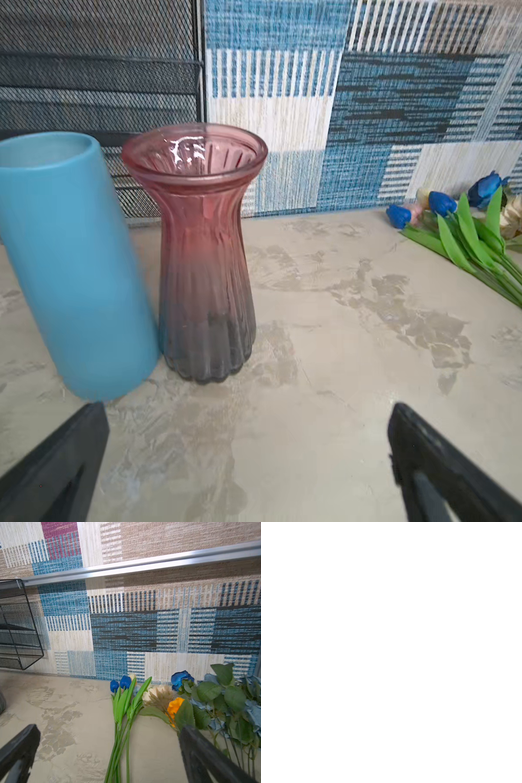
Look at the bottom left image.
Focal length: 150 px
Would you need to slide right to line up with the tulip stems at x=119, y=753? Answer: Yes
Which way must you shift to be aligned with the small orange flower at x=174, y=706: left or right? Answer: Right
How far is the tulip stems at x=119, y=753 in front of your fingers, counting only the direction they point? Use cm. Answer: 12.1 cm
